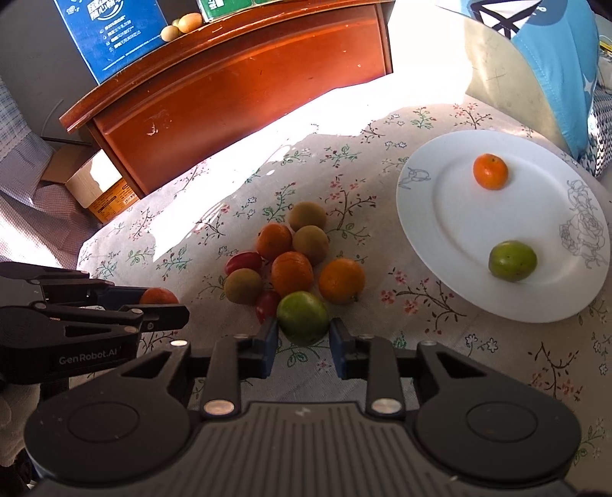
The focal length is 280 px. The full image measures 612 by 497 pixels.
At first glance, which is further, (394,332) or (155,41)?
(155,41)

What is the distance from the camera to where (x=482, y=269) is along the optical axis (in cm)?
16.7

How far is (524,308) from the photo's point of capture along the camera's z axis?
137 mm

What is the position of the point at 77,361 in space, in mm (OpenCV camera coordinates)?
(-102, 48, 93)

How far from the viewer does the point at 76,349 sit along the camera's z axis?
9.2cm

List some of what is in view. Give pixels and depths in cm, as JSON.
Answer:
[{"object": "white plate", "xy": [451, 229], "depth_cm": 19.3}, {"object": "cherry tomato", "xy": [267, 302], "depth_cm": 19.0}, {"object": "green fruit", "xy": [303, 316], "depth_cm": 14.0}]

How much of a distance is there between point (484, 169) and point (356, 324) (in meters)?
0.165

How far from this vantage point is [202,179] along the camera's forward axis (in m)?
0.329

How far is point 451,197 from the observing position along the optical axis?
0.210 m

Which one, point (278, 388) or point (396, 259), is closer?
point (278, 388)

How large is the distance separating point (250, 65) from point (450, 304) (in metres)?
0.350

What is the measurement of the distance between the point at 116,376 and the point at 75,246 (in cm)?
53.5

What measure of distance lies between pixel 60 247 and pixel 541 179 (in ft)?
2.313

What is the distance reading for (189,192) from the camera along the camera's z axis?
1.056 feet

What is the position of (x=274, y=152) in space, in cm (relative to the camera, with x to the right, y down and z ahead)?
(-3.2, -12.4, 32.2)

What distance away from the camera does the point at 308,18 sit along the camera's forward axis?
0.277 meters

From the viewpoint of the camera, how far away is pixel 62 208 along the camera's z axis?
15.02 inches

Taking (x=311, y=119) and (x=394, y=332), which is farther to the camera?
(x=311, y=119)
